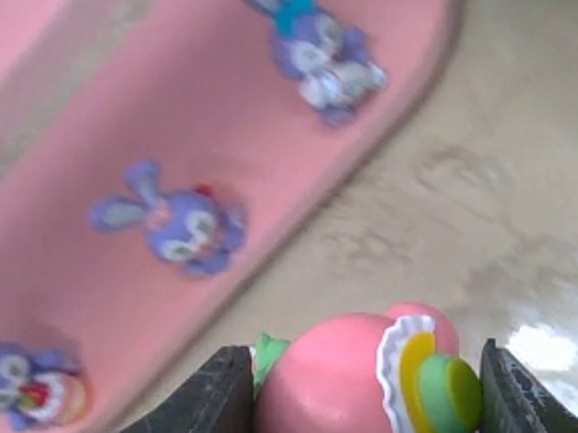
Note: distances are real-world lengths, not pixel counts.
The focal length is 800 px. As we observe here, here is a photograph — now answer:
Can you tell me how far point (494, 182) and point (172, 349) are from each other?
7.33 inches

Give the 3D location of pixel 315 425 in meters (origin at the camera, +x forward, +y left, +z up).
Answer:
(0.129, -0.004, -0.034)

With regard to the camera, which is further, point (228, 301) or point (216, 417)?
point (228, 301)

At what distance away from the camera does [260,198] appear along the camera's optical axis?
0.409 m

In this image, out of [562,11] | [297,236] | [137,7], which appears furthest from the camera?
[137,7]

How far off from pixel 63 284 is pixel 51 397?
2.96 inches

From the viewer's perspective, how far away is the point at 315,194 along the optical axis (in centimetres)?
40.2

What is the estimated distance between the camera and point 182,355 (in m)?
0.438

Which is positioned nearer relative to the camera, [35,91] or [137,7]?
[35,91]

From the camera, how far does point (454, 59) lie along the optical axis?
1.344 feet

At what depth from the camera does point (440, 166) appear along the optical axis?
0.394 m

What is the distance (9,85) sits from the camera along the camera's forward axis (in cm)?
27.0

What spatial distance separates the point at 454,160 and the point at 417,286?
66 mm

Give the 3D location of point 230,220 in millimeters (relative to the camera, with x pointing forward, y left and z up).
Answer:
(397, 28, -2)

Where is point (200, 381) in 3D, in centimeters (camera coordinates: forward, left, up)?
(12.3, 1.4, -2.6)

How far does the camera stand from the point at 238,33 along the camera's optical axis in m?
0.455

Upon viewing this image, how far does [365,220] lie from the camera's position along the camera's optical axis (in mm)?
406

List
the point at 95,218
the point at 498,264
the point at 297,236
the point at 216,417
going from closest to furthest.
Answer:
1. the point at 216,417
2. the point at 95,218
3. the point at 498,264
4. the point at 297,236

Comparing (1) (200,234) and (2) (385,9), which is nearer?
(1) (200,234)

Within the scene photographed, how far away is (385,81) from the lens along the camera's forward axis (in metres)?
0.390

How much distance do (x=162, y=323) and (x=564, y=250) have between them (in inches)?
8.08

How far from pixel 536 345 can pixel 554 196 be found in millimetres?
70
